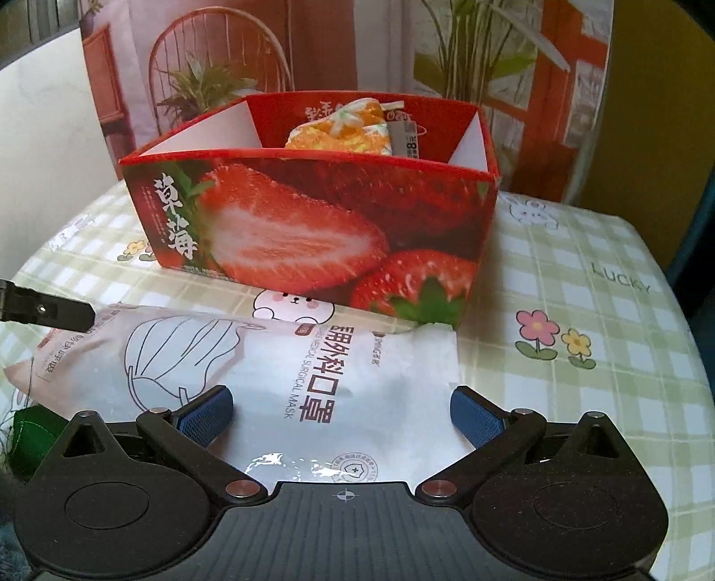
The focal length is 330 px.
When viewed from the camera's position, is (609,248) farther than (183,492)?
Yes

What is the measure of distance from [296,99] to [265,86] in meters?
0.208

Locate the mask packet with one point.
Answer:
(277, 371)

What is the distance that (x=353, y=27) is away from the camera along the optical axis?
38.8 cm

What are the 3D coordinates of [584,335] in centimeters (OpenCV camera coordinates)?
(21.8, 2.2, 24.1)

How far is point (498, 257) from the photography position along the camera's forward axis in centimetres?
31.9

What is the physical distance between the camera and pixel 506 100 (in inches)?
15.84

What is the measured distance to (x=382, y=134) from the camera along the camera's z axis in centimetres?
32.6

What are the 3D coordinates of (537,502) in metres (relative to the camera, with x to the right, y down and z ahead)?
(0.036, 0.035, 0.046)

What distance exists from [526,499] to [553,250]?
0.366m

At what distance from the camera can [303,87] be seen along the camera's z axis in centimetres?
49.0

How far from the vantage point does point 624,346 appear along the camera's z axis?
0.748 ft

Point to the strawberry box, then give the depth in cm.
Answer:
(313,223), 22.4 cm

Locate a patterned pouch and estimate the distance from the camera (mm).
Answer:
(344, 129), 355 mm

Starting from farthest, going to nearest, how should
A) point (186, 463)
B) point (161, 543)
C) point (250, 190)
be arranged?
point (250, 190) → point (186, 463) → point (161, 543)

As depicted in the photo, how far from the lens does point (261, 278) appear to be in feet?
0.939

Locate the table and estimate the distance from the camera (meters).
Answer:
(581, 277), 0.294 meters

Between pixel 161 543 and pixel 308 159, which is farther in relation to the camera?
pixel 308 159

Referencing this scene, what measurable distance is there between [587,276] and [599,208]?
26.5cm

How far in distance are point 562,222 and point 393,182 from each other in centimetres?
33.6

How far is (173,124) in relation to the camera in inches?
24.79
